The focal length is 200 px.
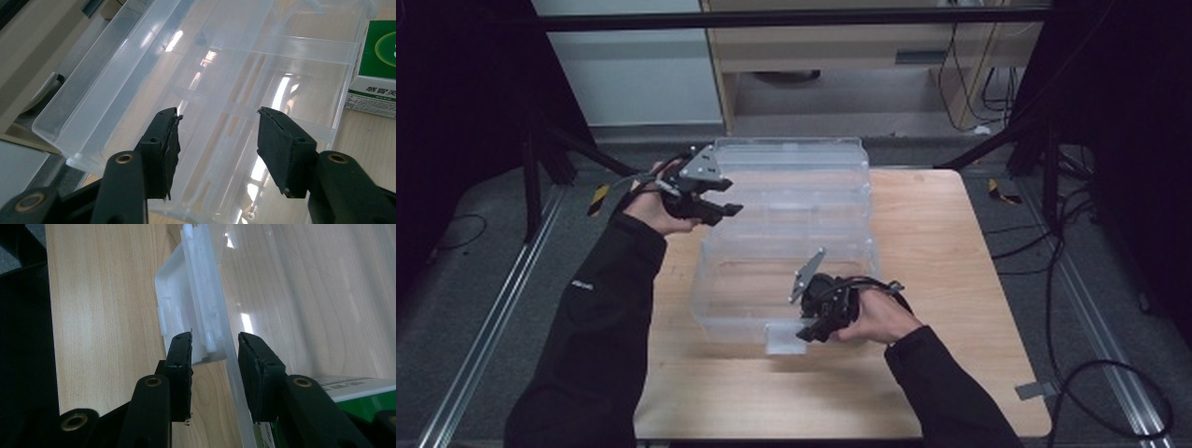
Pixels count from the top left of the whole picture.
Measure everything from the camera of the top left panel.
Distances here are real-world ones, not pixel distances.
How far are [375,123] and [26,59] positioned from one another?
4.481 ft

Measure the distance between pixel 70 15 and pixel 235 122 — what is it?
1251 millimetres

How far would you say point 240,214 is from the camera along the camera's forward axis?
0.272 meters

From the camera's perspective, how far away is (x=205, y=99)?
37.2 cm

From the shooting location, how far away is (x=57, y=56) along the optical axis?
1127 mm

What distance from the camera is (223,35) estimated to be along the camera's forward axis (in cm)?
43.0

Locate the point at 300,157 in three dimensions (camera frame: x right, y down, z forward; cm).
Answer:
(3.6, 1.6, 7.1)

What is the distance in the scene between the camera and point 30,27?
3.275 feet

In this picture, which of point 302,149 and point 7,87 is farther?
point 7,87

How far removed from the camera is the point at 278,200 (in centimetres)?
26.4

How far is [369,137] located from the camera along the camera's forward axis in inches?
10.25

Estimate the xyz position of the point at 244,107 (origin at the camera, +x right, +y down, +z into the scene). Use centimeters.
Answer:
(7.6, -0.7, 33.9)

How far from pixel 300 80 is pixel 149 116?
0.276 m

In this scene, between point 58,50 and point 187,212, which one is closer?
point 187,212

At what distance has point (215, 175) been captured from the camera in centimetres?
30.5

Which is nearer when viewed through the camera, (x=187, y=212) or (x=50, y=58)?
(x=187, y=212)

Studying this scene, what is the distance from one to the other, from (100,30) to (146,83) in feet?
5.266

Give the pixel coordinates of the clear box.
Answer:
(224, 84)
